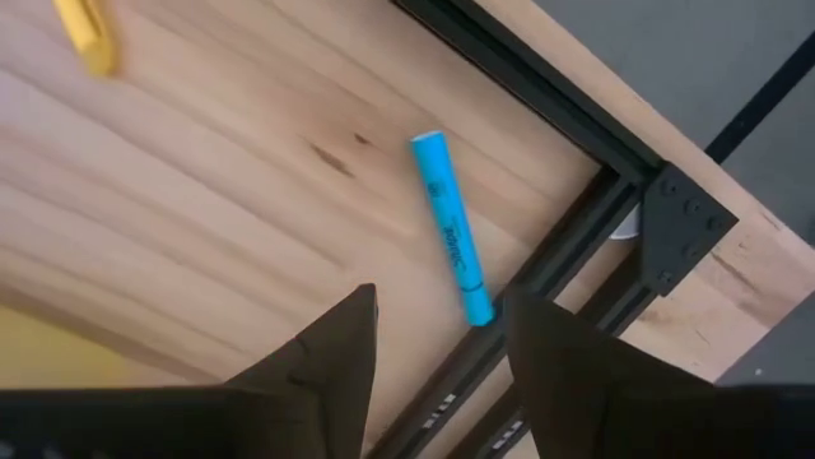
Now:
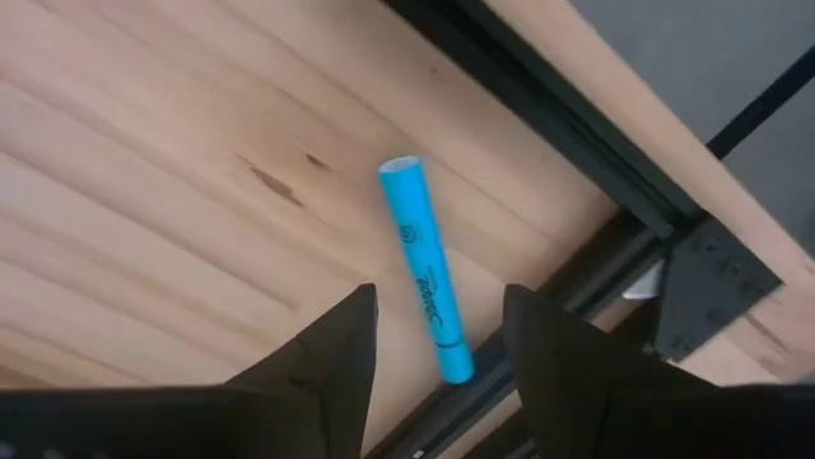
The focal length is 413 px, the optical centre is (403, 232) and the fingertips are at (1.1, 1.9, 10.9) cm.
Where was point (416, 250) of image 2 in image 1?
[442, 203]
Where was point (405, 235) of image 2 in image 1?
[433, 190]
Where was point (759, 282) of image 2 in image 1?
[719, 218]
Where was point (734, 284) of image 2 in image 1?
[698, 221]
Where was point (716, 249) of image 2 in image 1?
[678, 190]
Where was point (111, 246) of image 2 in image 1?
[202, 217]
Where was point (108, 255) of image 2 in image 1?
[199, 225]
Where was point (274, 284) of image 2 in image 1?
[328, 246]
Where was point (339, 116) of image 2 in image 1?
[380, 103]
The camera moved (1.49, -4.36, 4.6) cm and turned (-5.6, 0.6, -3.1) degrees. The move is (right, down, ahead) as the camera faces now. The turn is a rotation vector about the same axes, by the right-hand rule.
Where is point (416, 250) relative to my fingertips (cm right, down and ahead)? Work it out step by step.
Same point in image 1: (442, 203)
Lens distortion: small
Corrected for the turn = (442, 203) rotated by (5.6, -0.6, 3.1) degrees = (441, 164)
Shift in y = 164 - 250 = -86 px
Pixels from centre = 164 - 232 = -68 px
Depth = (focal length · move down - pixels from centre · move ahead) / shift = (413 · (-4.36) - (-68) · 4.6) / (-86) = (-1800.68 - (-312.8)) / (-86) = -1487.88 / (-86) = 17.3 cm
Right of the camera = (x - centre x) · depth / focal length = (416 - 403) · 17.3 / 413 = 0.5 cm
Down from the camera = (y - centre y) · depth / focal length = (250 - 232) · 17.3 / 413 = 0.8 cm
From the fingertips = (right, down, depth) - fingertips = (0.5, 0.8, 17.3) - (1.1, 1.9, 10.9) = (-0.6, -1.1, 6.4) cm
Between the fingers? no
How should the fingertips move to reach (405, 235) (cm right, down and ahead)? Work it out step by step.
Same point in image 1: (433, 190)
Lens distortion: small
Corrected for the turn = (433, 190) rotated by (5.6, -0.6, 3.1) degrees = (432, 150)
Shift in y = 150 - 235 = -85 px
Pixels from centre = 150 - 232 = -82 px
Depth = (focal length · move down - pixels from centre · move ahead) / shift = (413 · (-4.36) - (-82) · 4.6) / (-85) = (-1800.68 - (-377.2)) / (-85) = -1423.48 / (-85) = 16.7 cm
Right of the camera = (x - centre x) · depth / focal length = (405 - 403) · 16.7 / 413 = 0.1 cm
Down from the camera = (y - centre y) · depth / focal length = (235 - 232) · 16.7 / 413 = 0.1 cm
From the fingertips = (right, down, depth) - fingertips = (0.1, 0.1, 16.7) - (1.1, 1.9, 10.9) = (-1.0, -1.8, 5.8) cm
Between the fingers? no
